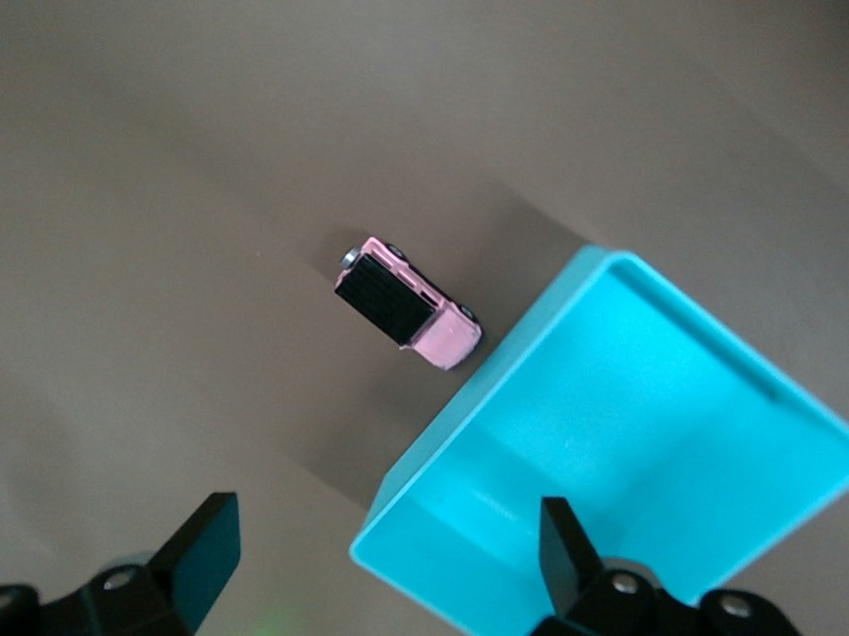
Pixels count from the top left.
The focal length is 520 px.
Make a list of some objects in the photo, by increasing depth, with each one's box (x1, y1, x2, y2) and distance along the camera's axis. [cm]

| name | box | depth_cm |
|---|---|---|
| pink toy car | [336, 237, 483, 370] | 39.9 |
| blue plastic bin | [352, 246, 849, 635] | 46.4 |

